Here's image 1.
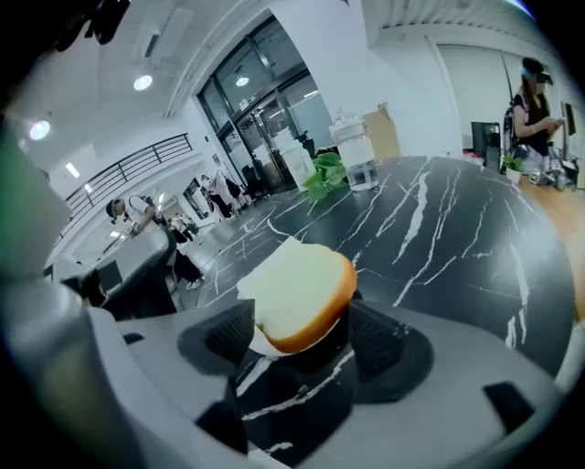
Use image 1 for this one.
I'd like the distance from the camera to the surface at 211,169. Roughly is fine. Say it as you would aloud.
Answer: Four hundred seven centimetres.
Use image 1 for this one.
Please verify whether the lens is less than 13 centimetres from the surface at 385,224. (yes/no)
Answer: No.
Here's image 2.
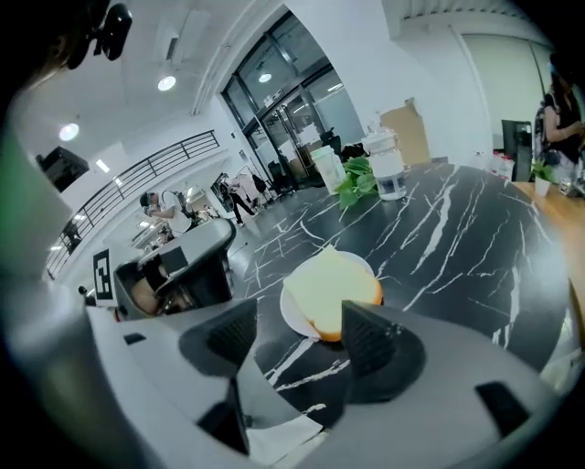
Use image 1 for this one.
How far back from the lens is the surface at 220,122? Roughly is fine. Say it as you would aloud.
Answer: Three hundred twenty-seven centimetres.
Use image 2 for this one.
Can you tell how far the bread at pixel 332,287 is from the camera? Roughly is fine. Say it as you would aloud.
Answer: Seventeen centimetres.
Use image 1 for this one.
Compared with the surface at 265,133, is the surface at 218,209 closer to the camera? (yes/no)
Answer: No.
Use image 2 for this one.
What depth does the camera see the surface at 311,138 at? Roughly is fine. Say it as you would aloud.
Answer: Three hundred thirteen centimetres.
